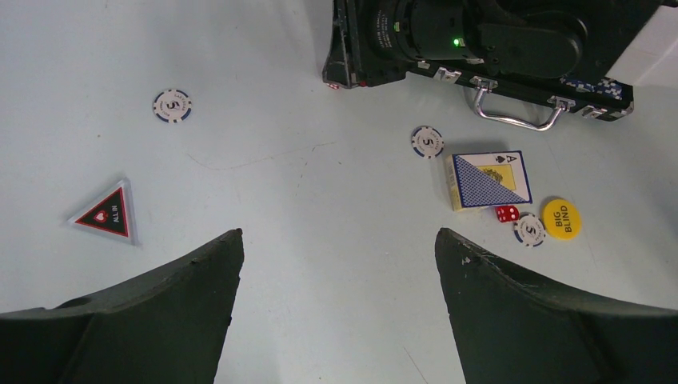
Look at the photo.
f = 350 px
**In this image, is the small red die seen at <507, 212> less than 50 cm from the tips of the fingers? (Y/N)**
Y

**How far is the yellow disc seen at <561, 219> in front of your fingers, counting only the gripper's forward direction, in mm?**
Approximately 161 mm.

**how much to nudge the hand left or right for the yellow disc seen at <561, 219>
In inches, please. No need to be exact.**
It's 11 in right.

